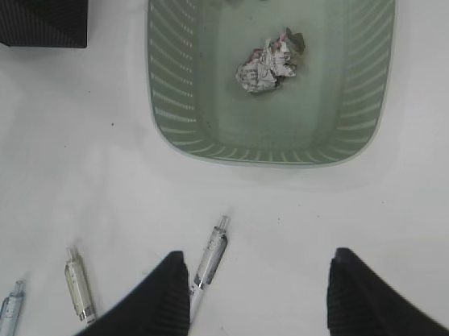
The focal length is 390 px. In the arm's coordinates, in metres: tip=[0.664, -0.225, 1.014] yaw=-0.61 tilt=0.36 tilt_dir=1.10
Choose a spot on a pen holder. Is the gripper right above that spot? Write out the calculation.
Pen holder: at (31, 23)
Going straight down, the gripper lands at: (264, 189)
Error right in the image ≈ -0.166 m
Error up in the image ≈ 0.124 m
Image right, in the arm's axes = (cos(yaw), sin(yaw)) = (cos(-0.61), sin(-0.61)) = (0.820, -0.573)
Image up, in the arm's axes = (-sin(yaw), cos(yaw)) = (0.573, 0.820)
Move = error right × image right + error up × image up = -0.166 × (0.820, -0.573) + 0.124 × (0.573, 0.820) = (-0.065, 0.197) m
Target = tip + move = (0.664, -0.225) + (-0.065, 0.197) = (0.599, -0.028) m
Length of the move = √((-0.065)² + 0.197²) = 0.207 m
Lined up (within 0.02 m)? 0.207 ≥ 0.02, so no
